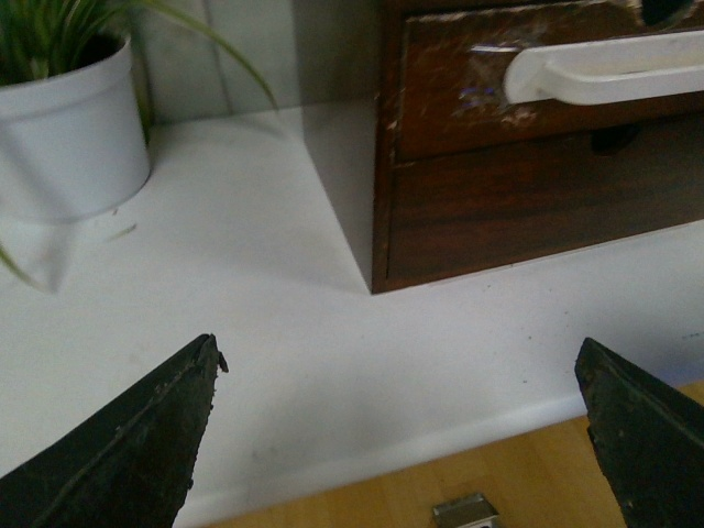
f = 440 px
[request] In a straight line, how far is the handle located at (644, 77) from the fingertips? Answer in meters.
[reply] Estimated at 0.217 meters.
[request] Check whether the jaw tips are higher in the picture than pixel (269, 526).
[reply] Yes.
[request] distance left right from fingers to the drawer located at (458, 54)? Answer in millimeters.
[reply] It's 45 millimeters right.
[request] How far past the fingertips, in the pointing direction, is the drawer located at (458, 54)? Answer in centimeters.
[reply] Roughly 17.2 centimeters.
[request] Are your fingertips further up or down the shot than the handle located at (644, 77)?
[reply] In the shot, the fingertips appear further down.
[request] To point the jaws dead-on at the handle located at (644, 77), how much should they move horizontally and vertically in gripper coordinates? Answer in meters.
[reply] It's 0.139 meters right and 0.041 meters up.
